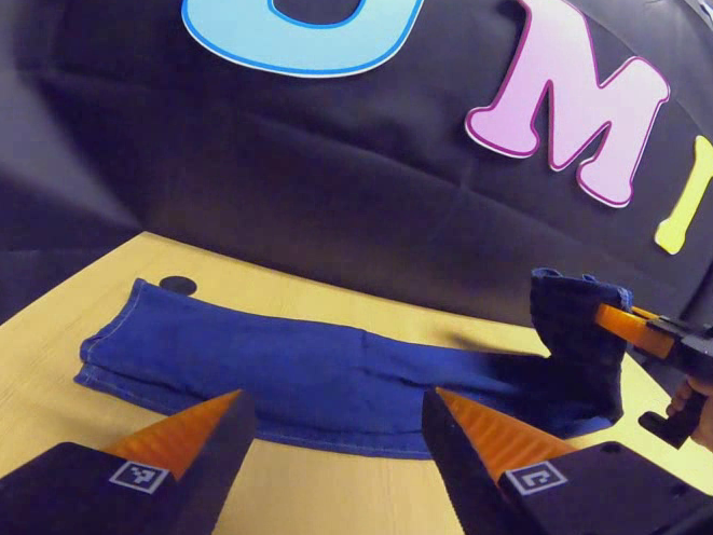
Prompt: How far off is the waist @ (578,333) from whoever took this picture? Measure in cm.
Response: around 35.4cm

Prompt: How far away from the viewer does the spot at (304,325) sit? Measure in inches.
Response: around 17.7in

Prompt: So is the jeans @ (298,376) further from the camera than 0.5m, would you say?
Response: no

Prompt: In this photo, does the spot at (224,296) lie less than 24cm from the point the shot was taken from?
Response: no

